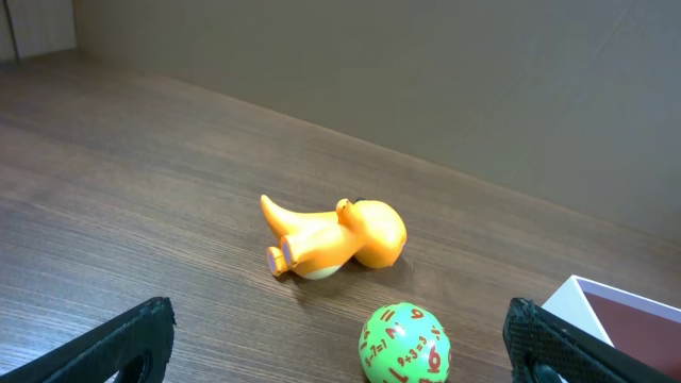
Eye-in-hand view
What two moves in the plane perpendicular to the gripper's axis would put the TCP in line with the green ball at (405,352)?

right: 2 inches, down: 5 inches

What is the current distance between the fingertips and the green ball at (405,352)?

approximately 6 inches

